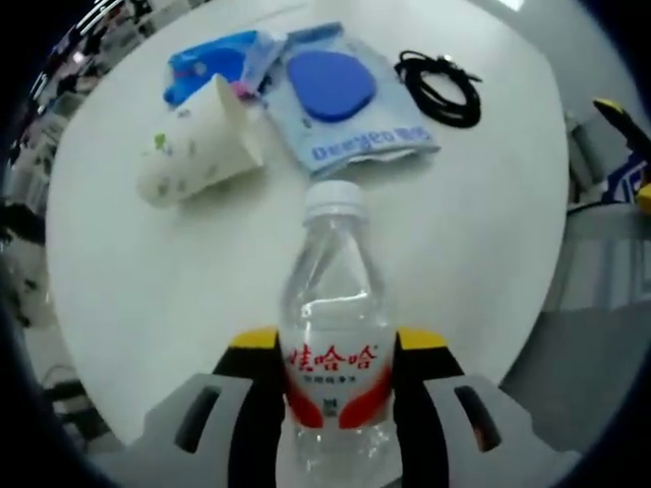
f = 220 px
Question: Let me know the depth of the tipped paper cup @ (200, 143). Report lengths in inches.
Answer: The camera is 3.6 inches from the tipped paper cup @ (200, 143).

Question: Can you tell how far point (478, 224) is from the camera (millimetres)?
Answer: 145 millimetres.

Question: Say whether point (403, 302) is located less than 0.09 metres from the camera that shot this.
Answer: No

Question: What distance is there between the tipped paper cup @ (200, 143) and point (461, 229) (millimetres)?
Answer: Around 179 millimetres.

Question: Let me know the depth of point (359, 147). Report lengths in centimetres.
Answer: Maybe 13.2 centimetres.

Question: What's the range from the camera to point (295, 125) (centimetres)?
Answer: Depth: 14.3 centimetres.

